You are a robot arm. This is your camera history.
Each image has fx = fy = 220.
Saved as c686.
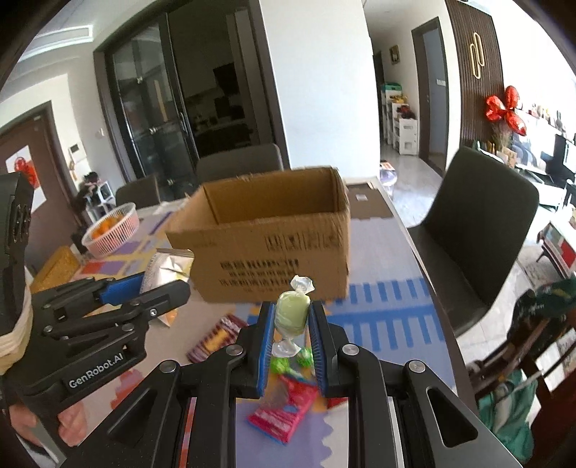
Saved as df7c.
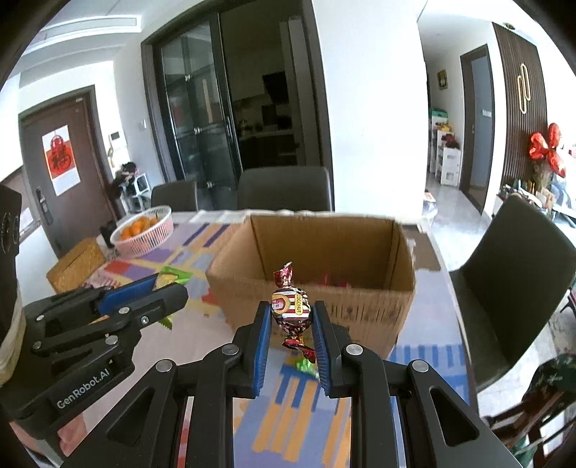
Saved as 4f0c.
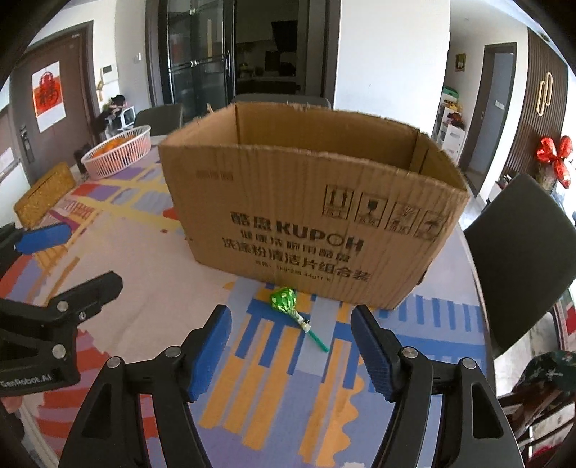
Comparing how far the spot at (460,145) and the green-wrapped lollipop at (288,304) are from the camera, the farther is the spot at (460,145).
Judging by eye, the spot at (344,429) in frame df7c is 19.8 cm from the camera.
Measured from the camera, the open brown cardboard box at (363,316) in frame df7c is 21.0 cm away.
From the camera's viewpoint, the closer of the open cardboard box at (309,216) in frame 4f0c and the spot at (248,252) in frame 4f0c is the open cardboard box at (309,216) in frame 4f0c.
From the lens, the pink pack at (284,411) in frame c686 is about 19.0 cm away.
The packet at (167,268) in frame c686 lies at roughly 13.8 cm from the camera.
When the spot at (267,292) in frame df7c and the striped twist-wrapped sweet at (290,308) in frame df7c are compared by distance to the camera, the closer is the striped twist-wrapped sweet at (290,308) in frame df7c.
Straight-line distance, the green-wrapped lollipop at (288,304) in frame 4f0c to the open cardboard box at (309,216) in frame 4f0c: 9.0 cm.
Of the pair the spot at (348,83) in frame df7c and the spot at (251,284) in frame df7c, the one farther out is the spot at (348,83) in frame df7c.
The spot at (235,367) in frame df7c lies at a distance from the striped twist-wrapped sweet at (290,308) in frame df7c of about 4.5 cm.
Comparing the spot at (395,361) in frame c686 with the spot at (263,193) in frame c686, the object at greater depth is the spot at (263,193) in frame c686.
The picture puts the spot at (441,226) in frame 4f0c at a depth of 11.9 cm.
